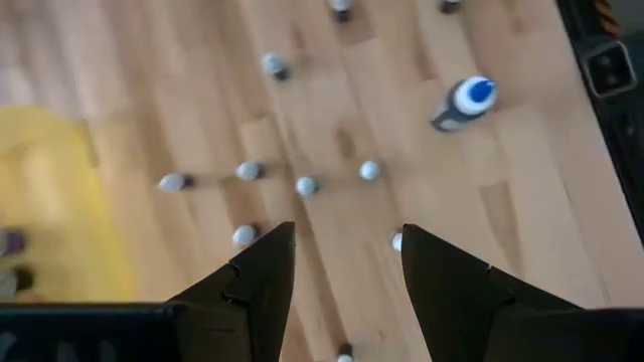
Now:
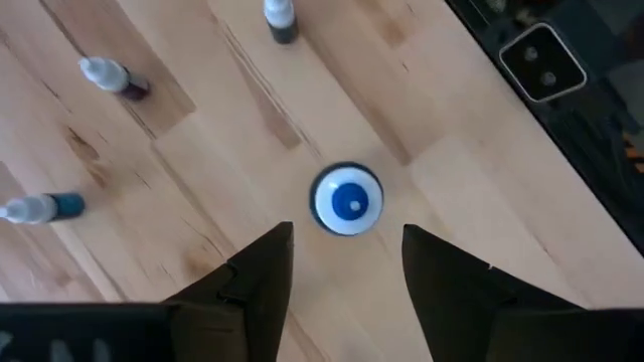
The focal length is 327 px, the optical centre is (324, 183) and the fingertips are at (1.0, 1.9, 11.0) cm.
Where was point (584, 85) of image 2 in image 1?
[633, 88]
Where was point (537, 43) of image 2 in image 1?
[612, 54]
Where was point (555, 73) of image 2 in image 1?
[617, 77]
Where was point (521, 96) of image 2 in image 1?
[588, 88]
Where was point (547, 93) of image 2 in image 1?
[608, 89]
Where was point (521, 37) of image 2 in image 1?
[604, 49]
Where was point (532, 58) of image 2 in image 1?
[605, 63]
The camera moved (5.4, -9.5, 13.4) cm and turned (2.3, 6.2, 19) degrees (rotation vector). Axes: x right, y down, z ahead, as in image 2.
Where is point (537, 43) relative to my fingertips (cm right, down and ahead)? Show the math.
In image 1: (612, 54)
Lens distortion: small, but the parallax is too slight for a reliable depth
Estimated depth ≈ 18.4 cm
Right of the camera ≈ 12.2 cm
Down from the camera ≈ -8.0 cm
Offset = (right, down, depth) - fingertips = (12.2, -8.0, 18.4) - (1.0, 1.9, 11.0) = (11.2, -9.9, 7.4) cm
Is that point where the fingertips would close? no
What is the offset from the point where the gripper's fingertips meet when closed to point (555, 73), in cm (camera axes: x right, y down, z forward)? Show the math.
In image 1: (617, 77)
Lens distortion: small
Corrected for the turn = (617, 77) rotated by (-2.3, -6.2, -19) degrees = (513, 23)
Disparity in y = 23 - 73 = -50 px
Pixels from centre = 23 - 183 = -160 px
Depth = (focal length × move down - pixels from centre × move ahead) / disparity = (327 × (-9.5) - (-160) × 13.4) / (-50) = (-3106.5 - (-2144)) / (-50) = -962.5 / (-50) = 19.2 cm
Right of the camera ≈ 13.8 cm
Down from the camera ≈ -6.5 cm
Offset = (right, down, depth) - fingertips = (13.8, -6.5, 19.2) - (1.0, 1.9, 11.0) = (12.8, -8.4, 8.2) cm
Is that point where the fingertips would close? no
